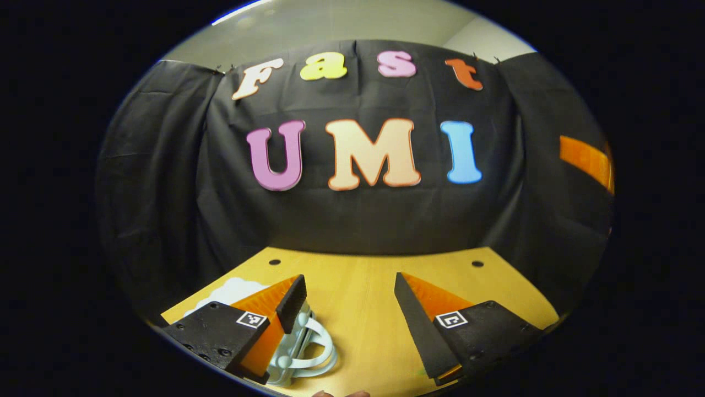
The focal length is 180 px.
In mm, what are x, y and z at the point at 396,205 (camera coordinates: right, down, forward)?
(166, 12, 653)

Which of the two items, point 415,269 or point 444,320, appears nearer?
point 444,320

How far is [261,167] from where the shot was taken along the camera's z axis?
680mm

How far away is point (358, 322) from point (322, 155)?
627 mm

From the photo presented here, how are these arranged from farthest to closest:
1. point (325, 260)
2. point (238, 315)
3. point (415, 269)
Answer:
point (325, 260), point (415, 269), point (238, 315)

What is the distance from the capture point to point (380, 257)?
66.2 centimetres

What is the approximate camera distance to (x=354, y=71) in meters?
0.577

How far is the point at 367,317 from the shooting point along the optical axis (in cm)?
34.4

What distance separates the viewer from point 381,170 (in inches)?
24.87

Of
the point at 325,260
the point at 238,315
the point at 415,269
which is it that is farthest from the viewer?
the point at 325,260

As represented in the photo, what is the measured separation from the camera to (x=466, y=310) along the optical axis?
0.216 ft

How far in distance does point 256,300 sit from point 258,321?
0.034 meters

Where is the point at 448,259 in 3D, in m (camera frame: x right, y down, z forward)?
(0.367, 0.248, 0.574)

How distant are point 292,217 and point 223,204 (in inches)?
17.25

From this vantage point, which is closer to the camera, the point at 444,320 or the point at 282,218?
the point at 444,320

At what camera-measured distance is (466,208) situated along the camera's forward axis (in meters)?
0.617

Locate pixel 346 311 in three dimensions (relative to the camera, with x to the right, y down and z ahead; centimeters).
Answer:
(-1.4, 31.6, 37.3)

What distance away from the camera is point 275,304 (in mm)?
90

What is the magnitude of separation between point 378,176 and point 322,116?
0.351m

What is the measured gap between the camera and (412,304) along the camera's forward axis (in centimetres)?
10.1

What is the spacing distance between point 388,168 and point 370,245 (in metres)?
0.359

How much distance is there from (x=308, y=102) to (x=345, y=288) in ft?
2.606

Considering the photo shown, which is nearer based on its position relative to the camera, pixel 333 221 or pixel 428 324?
pixel 428 324
